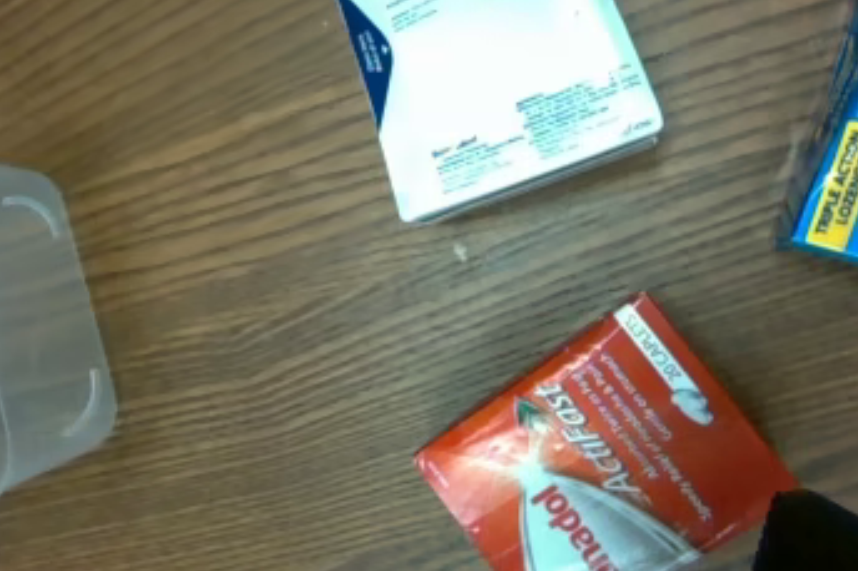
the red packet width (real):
8.3 centimetres
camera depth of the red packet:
23.3 centimetres
